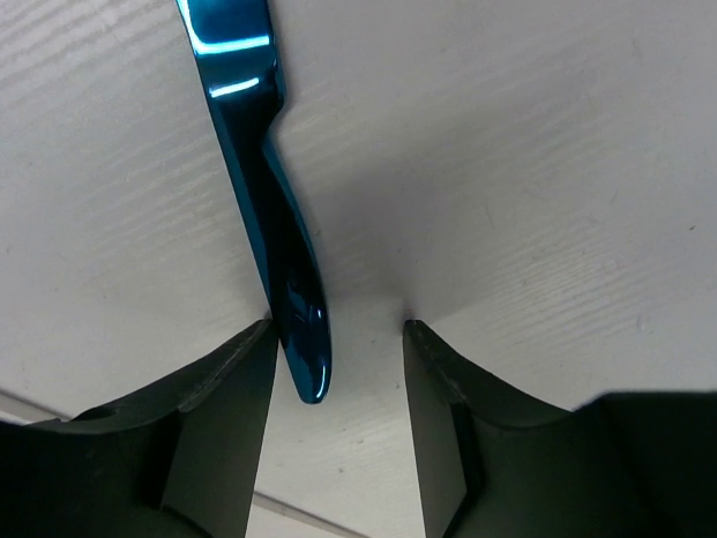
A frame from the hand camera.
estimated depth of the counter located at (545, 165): 12cm
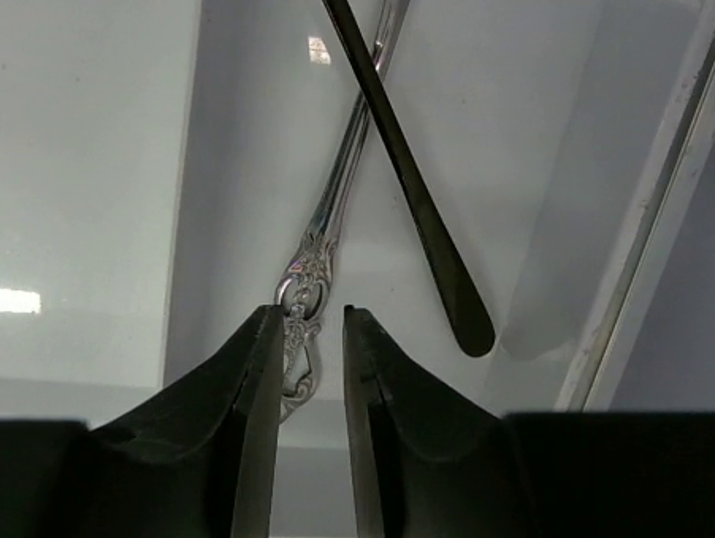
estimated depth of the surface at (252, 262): 17cm
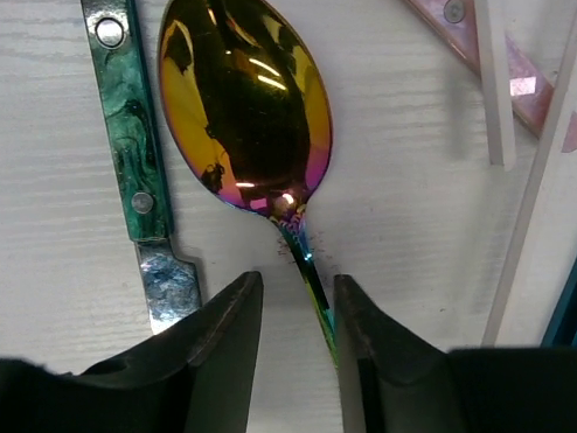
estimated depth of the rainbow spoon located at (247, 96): 11cm
